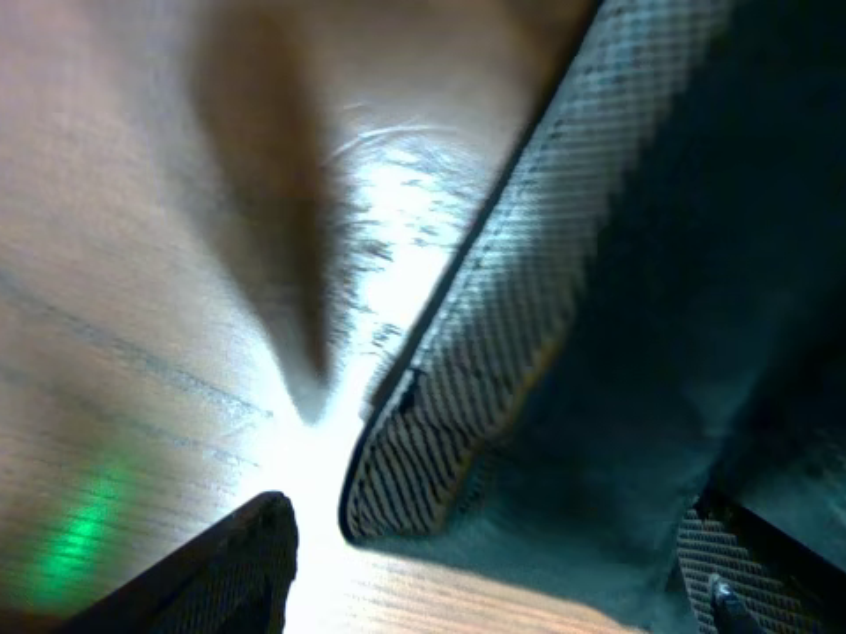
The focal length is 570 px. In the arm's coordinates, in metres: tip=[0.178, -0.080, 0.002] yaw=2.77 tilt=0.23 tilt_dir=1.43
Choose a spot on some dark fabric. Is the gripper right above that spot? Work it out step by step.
Dark fabric: pixel (815, 310)
Where the gripper would land: (479, 452)
Error right in the image: about 0.052 m
Error up in the image: about 0.033 m
Image right, in the arm's axes = (cos(yaw), sin(yaw)) = (cos(2.77), sin(2.77)) = (-0.932, 0.363)
Image up, in the arm's axes = (-sin(yaw), cos(yaw)) = (-0.363, -0.932)
Move = error right * image right + error up * image up = 0.052 * (-0.932, 0.363) + 0.033 * (-0.363, -0.932) = (-0.060, -0.012) m
New position = tip + move = (0.178, -0.080) + (-0.060, -0.012) = (0.118, -0.092) m
Length of the move = sqrt((-0.060)^2 + (-0.012)^2) = 0.061 m
Lined up (within 0.02 m)? 0.061 >= 0.02, so no
